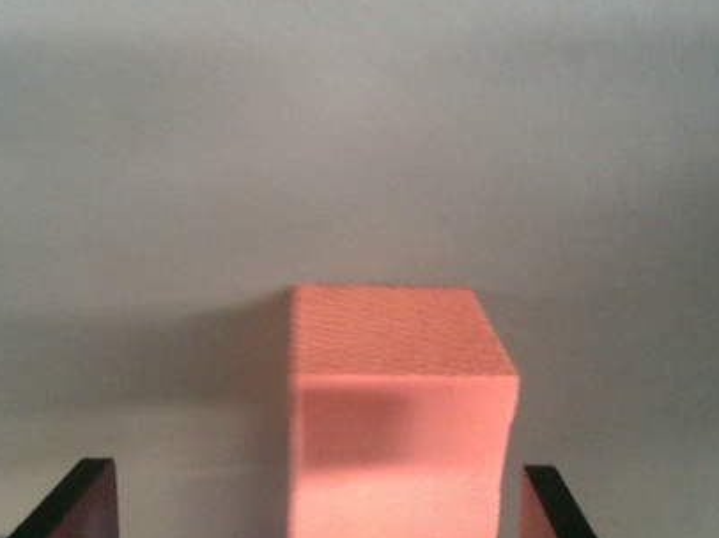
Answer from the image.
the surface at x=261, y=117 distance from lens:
0.208 m.
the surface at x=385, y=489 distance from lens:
0.187 m.
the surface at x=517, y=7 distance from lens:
0.201 m.
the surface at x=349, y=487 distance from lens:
0.186 m.
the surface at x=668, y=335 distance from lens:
0.246 m.
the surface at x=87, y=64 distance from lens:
0.199 m.
